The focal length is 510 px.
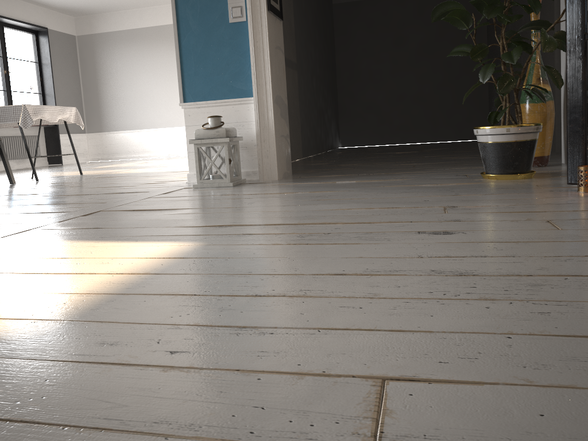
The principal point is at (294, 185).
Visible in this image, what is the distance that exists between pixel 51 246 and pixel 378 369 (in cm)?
138

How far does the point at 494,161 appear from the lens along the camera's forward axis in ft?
9.16

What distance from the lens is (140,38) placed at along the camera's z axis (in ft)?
33.6

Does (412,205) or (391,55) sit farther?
(391,55)

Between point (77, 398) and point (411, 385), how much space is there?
0.43m

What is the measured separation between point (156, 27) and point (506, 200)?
9.39 meters

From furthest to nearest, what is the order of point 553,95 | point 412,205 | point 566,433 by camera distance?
point 553,95, point 412,205, point 566,433

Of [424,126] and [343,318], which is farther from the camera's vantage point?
[424,126]

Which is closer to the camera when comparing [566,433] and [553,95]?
[566,433]

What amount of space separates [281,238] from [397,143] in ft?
26.2

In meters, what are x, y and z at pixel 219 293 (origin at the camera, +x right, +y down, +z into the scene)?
(-0.16, 0.23, 1.07)

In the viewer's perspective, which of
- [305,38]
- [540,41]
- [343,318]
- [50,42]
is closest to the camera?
[343,318]

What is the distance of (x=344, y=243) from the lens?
1.46 metres

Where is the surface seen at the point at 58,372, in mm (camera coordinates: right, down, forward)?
(-343, 273, 740)

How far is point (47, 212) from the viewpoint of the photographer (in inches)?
103

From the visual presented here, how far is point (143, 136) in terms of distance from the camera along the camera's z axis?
1046 centimetres

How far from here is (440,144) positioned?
8.12 metres

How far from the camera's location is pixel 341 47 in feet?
30.6

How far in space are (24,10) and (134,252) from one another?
9457 millimetres

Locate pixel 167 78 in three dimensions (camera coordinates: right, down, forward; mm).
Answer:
(-2529, -2143, 10193)

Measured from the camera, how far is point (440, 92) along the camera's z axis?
29.6 ft

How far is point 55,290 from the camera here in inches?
46.2

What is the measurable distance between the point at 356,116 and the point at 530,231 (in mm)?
8081
